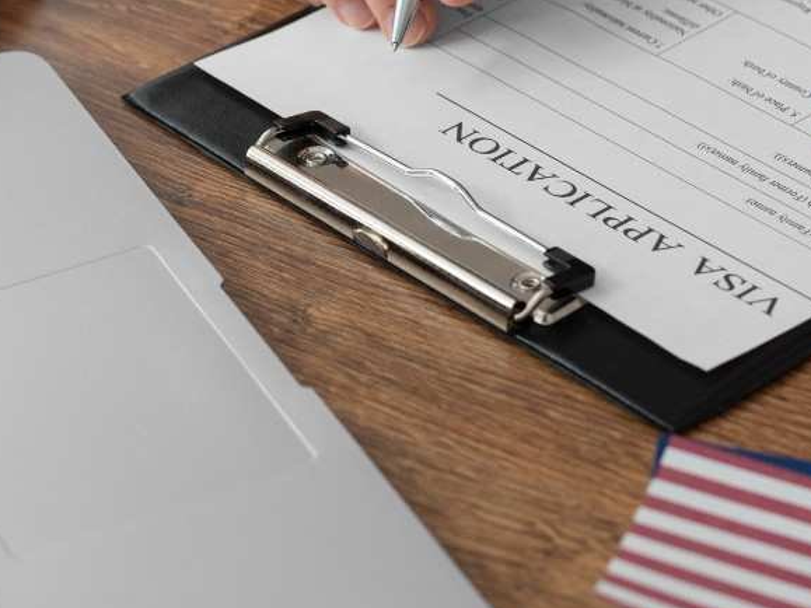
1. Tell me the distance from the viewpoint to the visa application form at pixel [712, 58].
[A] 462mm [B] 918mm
[B] 918mm
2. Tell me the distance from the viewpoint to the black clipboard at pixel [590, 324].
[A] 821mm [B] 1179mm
[A] 821mm
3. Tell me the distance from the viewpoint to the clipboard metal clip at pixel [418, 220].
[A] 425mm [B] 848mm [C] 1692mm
[B] 848mm
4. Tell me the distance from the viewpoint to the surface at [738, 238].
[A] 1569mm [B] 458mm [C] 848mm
[C] 848mm
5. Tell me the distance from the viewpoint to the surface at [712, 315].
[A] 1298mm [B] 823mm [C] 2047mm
[B] 823mm
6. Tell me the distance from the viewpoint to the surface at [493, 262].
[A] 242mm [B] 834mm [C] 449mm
[B] 834mm
